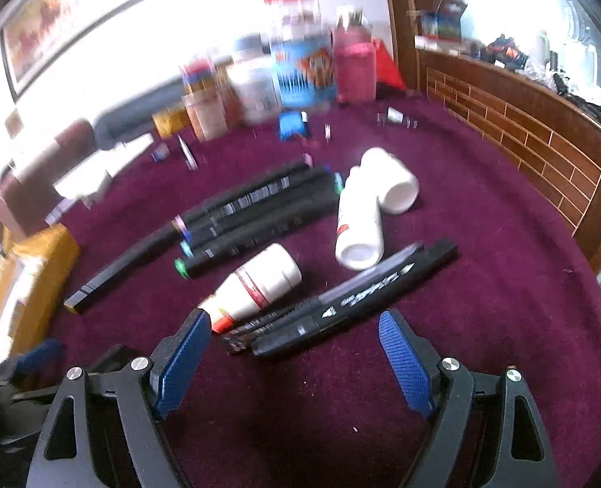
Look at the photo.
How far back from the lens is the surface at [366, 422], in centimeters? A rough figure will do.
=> 10 cm.
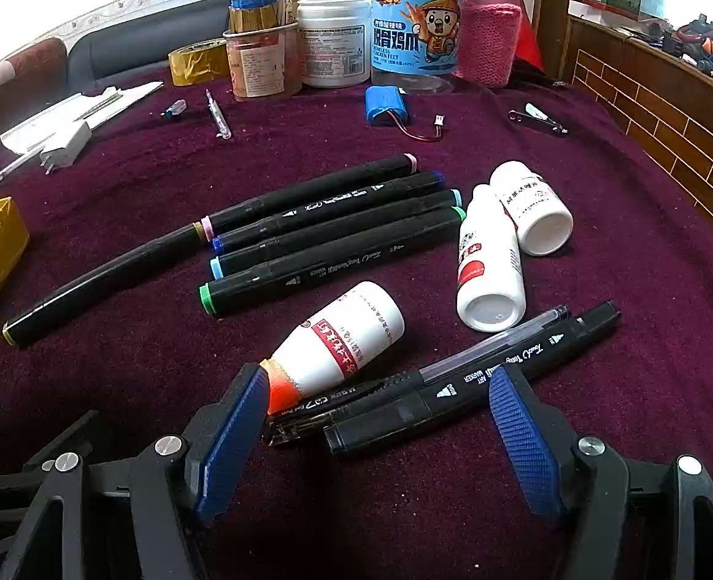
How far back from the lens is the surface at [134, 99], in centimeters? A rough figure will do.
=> 42 cm.
